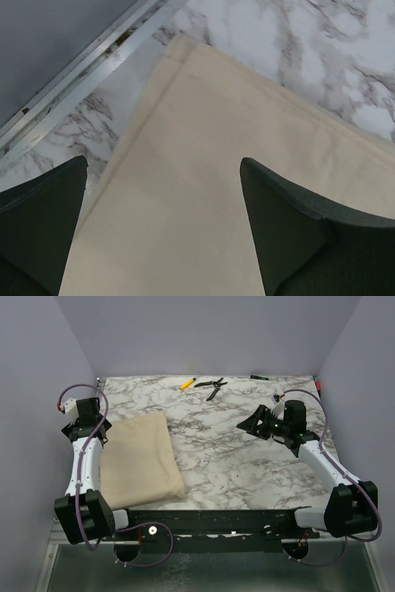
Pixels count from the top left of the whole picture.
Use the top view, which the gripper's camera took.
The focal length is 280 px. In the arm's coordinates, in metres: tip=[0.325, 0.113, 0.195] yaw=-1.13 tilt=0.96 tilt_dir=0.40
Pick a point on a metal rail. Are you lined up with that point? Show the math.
Metal rail: at (89, 75)
Spot straight below the gripper: (160, 158)
Error right in the picture ≈ -0.084 m
Error up in the picture ≈ 0.096 m
Picture right, in the arm's axes = (cos(yaw), sin(yaw)) = (cos(-1.13), sin(-1.13)) = (0.427, -0.904)
Picture up, in the arm's axes = (-sin(yaw), cos(yaw)) = (0.904, 0.427)
Move = error right × picture right + error up × picture up = -0.084 × (0.427, -0.904) + 0.096 × (0.904, 0.427) = (0.051, 0.117) m
Target = tip + move = (0.325, 0.113) + (0.051, 0.117) = (0.376, 0.230) m
Length of the move = √(0.051² + 0.117²) = 0.128 m
Lined up (within 0.02 m)? 0.128 ≥ 0.02, so no
